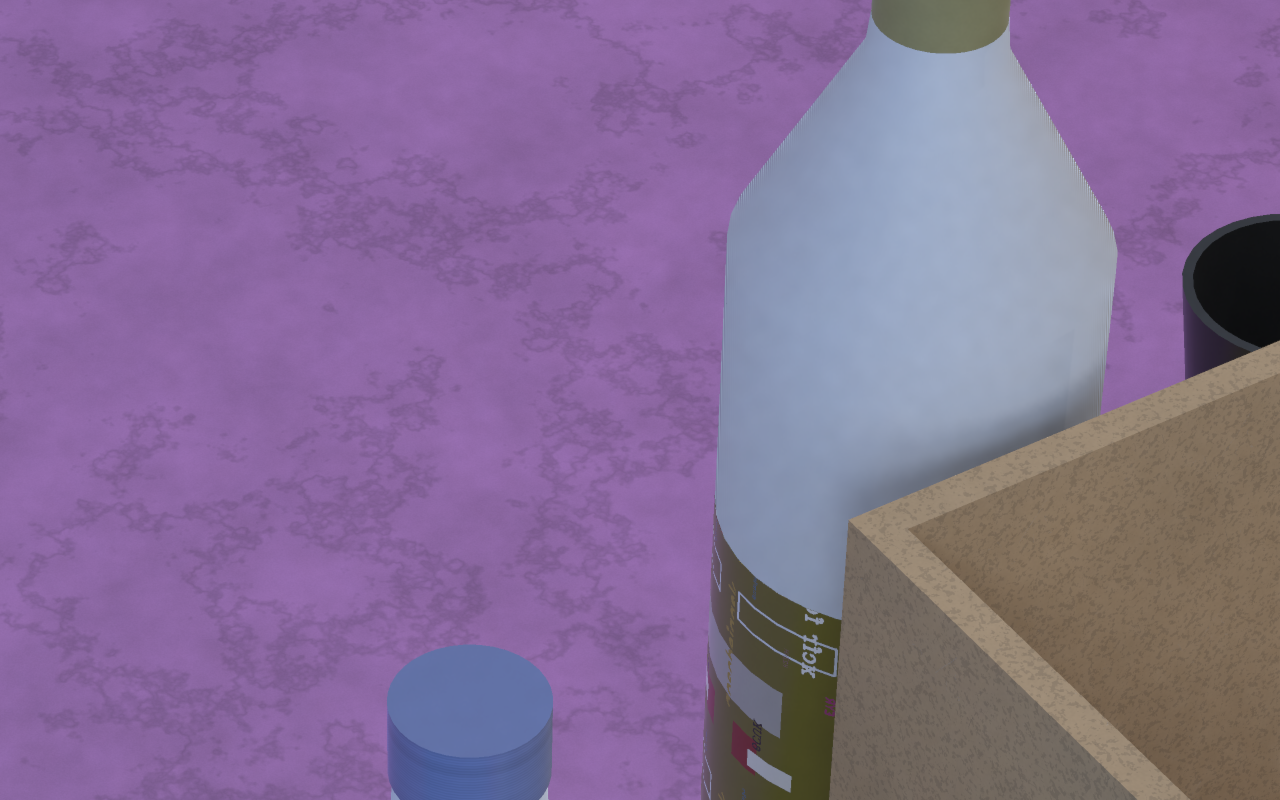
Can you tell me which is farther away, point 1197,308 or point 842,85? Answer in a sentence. The farther one is point 1197,308.
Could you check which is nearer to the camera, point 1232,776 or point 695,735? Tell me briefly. Point 1232,776, by the look of it.
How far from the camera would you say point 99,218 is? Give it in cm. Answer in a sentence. It's roughly 261 centimeters from the lens.
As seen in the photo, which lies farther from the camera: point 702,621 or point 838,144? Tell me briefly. Point 702,621, by depth.
